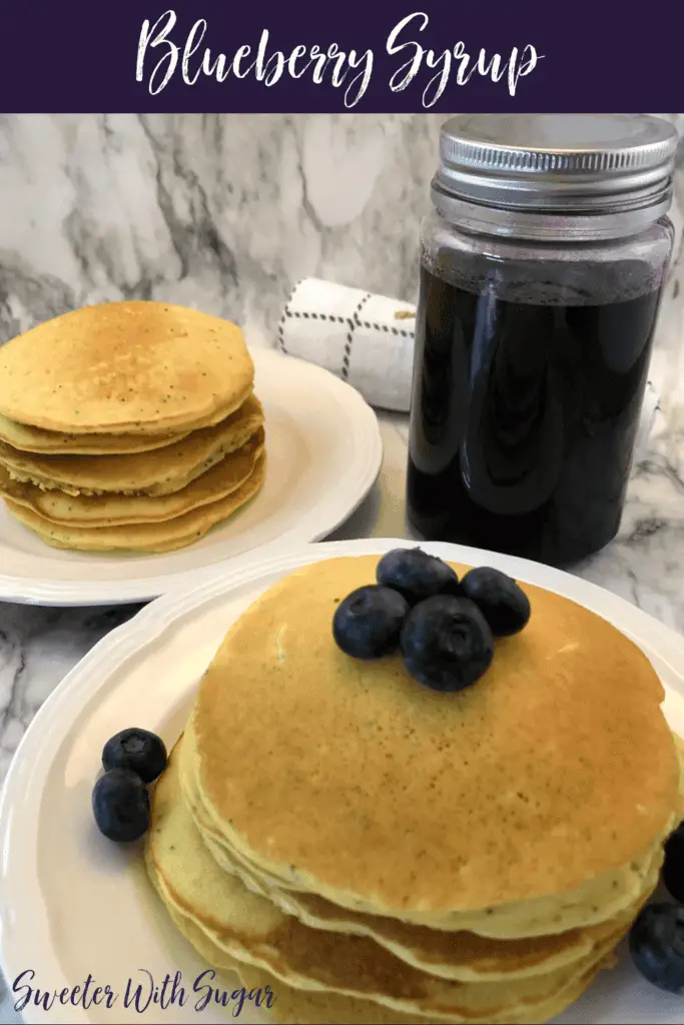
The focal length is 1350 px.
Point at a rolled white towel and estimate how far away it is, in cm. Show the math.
Location: (377, 345)
Opposite edges: (281, 317), (653, 428)
Size in the image = sqrt((653 - 281)^2 + (428 - 317)^2) = 388 px
Physical size ≈ 15.8 cm
Depth = focal length * physical size / size in the image = 1350 * 15.8 / 388 = 55.0 cm
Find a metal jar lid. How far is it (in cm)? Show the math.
Location: (558, 161)
Opposite edges: (441, 159), (673, 163)
Size in the image = sqrt((673 - 441)^2 + (163 - 159)^2) = 232 px
Physical size ≈ 6.2 cm
Depth = focal length * physical size / size in the image = 1350 * 6.2 / 232 = 36.1 cm
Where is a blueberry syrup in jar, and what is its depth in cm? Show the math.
Location: (533, 342)
Opposite edges: (506, 552), (561, 115)
Size in the image = sqrt((561 - 506)^2 + (552 - 115)^2) = 440 px
Physical size ≈ 12.8 cm
Depth = focal length * physical size / size in the image = 1350 * 12.8 / 440 = 39.3 cm
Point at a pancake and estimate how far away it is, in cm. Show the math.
Location: (420, 939)
Opposite edges: (153, 845), (580, 959)
Size in the image = sqrt((580 - 153)^2 + (959 - 845)^2) = 442 px
Physical size ≈ 9.6 cm
Depth = focal length * physical size / size in the image = 1350 * 9.6 / 442 = 29.3 cm
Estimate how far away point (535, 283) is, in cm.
37.8
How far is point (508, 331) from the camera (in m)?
0.382
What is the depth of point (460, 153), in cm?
36.9
